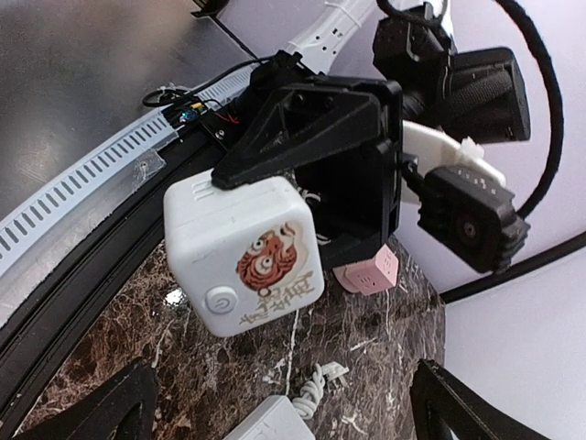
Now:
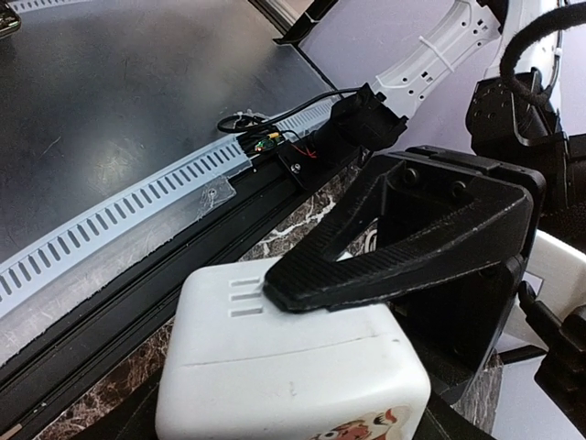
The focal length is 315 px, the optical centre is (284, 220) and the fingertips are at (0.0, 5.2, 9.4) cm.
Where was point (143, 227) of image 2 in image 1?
[83, 207]
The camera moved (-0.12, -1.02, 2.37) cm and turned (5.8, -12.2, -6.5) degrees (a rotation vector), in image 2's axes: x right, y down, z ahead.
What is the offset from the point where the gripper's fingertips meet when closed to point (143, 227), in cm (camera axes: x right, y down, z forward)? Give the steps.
Same point in image 1: (83, 207)
Lens distortion: too large to triangulate
Estimated depth ≈ 28.2 cm
Right of the camera ≈ -13.6 cm
Down from the camera ≈ 0.7 cm
From the fingertips = (right, down, depth) - fingertips = (-13.6, 0.7, 28.2) - (0.0, 5.2, 9.4) = (-13.6, -4.5, 18.8) cm
Between the fingers? no
